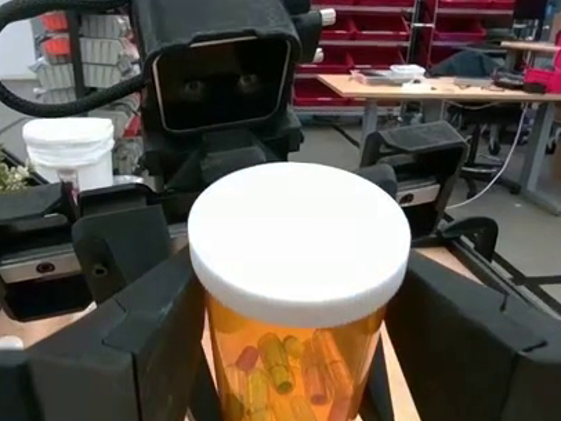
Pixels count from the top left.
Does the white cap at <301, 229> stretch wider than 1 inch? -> Yes.
